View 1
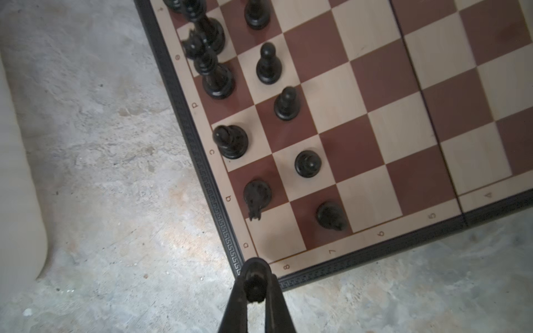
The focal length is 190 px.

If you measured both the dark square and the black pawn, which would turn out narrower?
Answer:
black pawn
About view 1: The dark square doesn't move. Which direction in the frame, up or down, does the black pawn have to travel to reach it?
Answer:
down
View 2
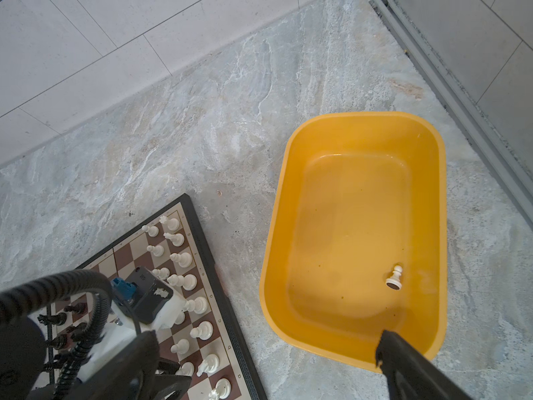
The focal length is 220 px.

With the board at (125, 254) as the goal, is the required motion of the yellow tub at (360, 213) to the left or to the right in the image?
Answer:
left
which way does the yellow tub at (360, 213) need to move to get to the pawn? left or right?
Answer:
left
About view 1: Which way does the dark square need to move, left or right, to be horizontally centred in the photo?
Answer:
left
